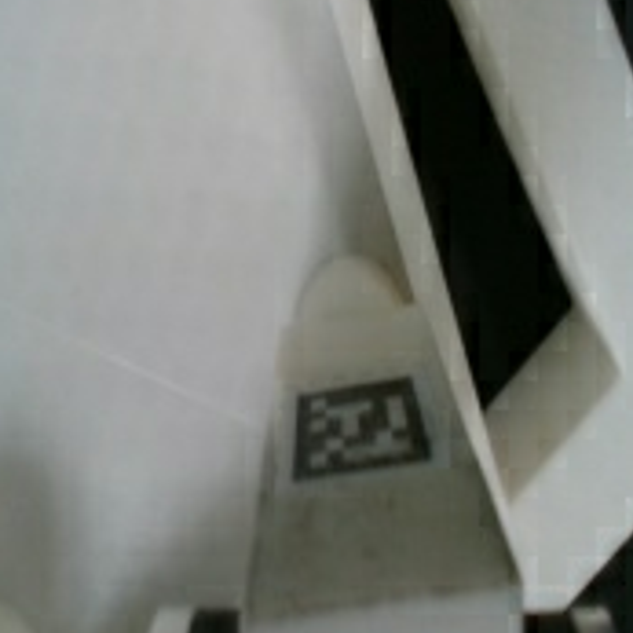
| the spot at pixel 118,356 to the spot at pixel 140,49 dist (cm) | 3.8 |
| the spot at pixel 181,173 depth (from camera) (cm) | 12.4 |
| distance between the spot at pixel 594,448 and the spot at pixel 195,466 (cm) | 8.9 |
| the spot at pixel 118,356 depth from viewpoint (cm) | 13.2 |
